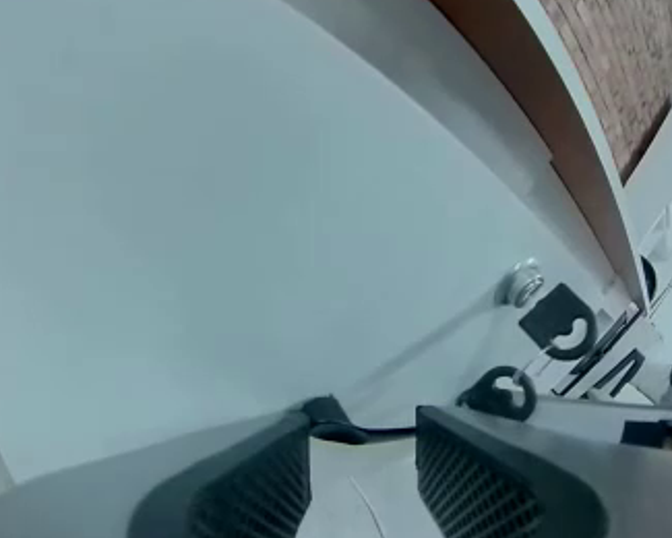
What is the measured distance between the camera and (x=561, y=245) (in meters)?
0.347

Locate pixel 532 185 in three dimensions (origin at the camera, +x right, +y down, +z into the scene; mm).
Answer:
(179, -77, 246)

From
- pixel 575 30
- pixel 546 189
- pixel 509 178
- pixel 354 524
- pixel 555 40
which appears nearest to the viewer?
pixel 555 40

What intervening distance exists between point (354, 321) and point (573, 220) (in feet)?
1.066

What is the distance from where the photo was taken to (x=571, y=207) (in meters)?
0.309

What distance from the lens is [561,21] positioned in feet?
2.126

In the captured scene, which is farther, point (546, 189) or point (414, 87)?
point (546, 189)

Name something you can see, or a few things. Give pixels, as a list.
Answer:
- white panel (224, 214)

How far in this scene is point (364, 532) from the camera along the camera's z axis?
0.530 meters

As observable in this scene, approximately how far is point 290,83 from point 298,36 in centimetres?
2.4

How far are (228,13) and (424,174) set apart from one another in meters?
0.147

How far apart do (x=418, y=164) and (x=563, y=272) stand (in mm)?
345

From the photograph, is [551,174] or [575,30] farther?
[575,30]

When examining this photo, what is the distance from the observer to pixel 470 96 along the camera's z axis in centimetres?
17.5

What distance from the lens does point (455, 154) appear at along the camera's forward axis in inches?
7.89

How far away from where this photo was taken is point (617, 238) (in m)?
0.304

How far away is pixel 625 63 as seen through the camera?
795mm

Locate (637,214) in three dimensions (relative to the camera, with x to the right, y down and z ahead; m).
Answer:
(1.430, -0.258, 1.084)
